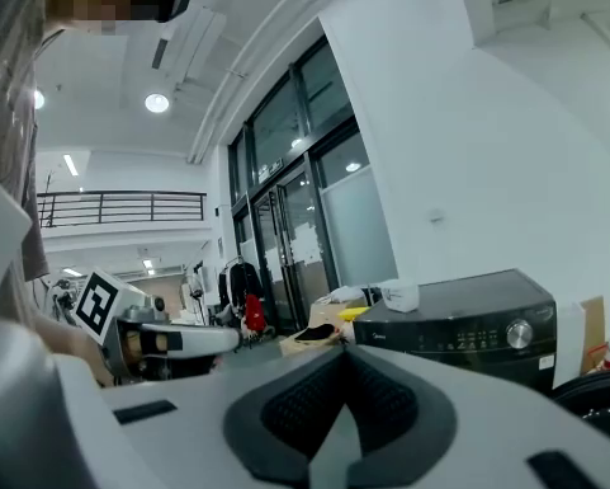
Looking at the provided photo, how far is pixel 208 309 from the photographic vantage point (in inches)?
150.11

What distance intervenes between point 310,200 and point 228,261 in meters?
2.457

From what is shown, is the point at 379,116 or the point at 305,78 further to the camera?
the point at 305,78

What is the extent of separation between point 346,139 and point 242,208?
8.448 ft

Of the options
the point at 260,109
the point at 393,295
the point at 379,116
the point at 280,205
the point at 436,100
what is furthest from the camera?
the point at 260,109

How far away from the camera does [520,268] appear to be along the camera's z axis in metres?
0.672

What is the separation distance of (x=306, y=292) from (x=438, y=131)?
2.366 meters

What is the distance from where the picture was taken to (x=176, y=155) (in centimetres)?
483.4

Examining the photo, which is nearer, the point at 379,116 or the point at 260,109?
the point at 379,116

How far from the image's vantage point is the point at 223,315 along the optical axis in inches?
119.29

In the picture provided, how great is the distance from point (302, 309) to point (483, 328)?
258.1 cm

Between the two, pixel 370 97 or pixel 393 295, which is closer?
pixel 393 295

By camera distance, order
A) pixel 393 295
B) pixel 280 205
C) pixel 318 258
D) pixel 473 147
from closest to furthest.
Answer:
pixel 393 295
pixel 473 147
pixel 318 258
pixel 280 205

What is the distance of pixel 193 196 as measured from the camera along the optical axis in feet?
15.898

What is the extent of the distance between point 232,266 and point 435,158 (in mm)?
3135

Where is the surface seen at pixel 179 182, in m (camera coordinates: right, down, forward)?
(-3.366, -1.627, 4.704)

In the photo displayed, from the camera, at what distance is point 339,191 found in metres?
2.122

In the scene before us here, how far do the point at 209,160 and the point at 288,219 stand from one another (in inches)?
141.33

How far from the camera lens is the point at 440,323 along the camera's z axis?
1.237ft

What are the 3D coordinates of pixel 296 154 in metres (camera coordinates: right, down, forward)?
(-0.148, -1.222, 2.506)

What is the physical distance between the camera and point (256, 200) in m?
3.492

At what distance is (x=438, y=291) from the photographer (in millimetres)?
612

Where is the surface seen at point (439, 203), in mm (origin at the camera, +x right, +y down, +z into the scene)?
(871, -280, 1047)
